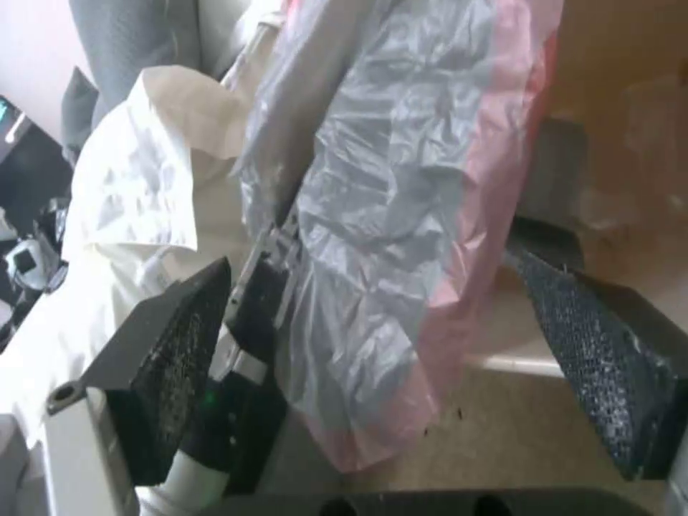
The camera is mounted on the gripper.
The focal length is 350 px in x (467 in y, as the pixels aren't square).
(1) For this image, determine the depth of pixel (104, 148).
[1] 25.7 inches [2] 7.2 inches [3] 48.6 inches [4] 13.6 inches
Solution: [4]
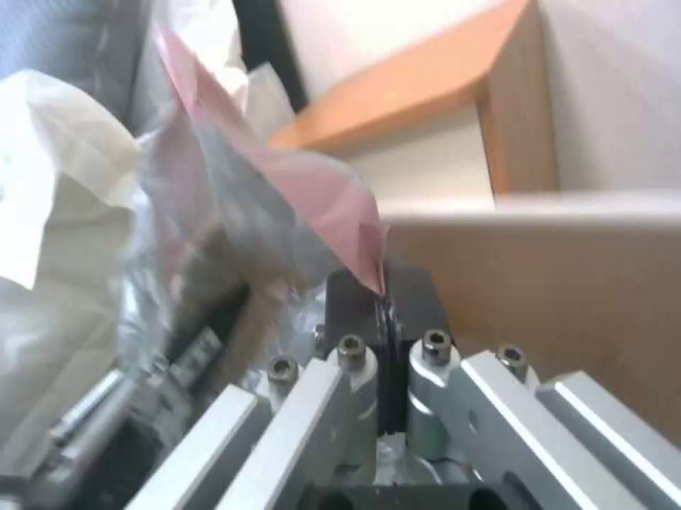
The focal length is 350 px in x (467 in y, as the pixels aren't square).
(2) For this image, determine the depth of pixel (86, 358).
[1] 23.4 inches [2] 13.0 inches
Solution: [2]
